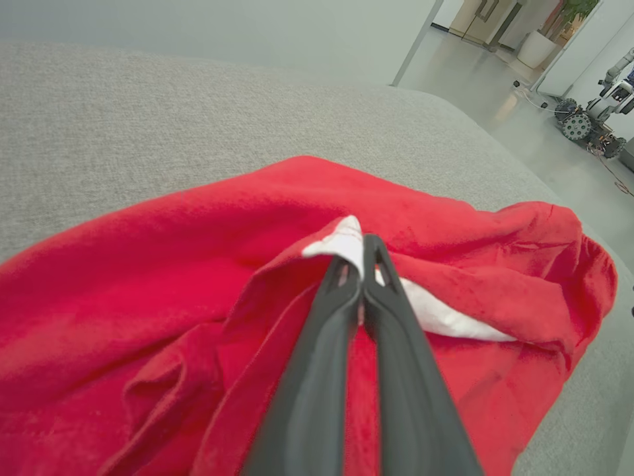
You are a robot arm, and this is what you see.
Operator: Out of the point at (632, 53) and the point at (553, 82), which is closer in? Answer in a sentence.
Robot: Of the point at (632, 53) and the point at (553, 82), nearest the camera position is the point at (632, 53).
Operator: Let me know the depth of the point at (459, 169). (in meters) Round it. Answer in a sentence.
Robot: The distance between the lens and the point at (459, 169) is 0.36 metres.
Operator: The point at (468, 168) is how far from the camera? (in meters) Round it. Answer in a sentence.
Robot: Looking through the camera, the point at (468, 168) is about 0.37 metres away.
Operator: Give me the depth of the point at (314, 31). (in meters) Round it. Answer in a sentence.
Robot: The point at (314, 31) has a depth from the camera of 0.61 metres.
Operator: In terms of depth, which comes first from the camera: the point at (455, 69) or the point at (328, 354)? Answer in a sentence.
Robot: Of the point at (455, 69) and the point at (328, 354), the camera is closer to the point at (328, 354).
Operator: Between the point at (632, 53) and the point at (455, 69), what's the distance? (in meters) Round it. Answer in a sentence.
Robot: The estimated distance from the point at (455, 69) to the point at (632, 53) is 1.30 metres.
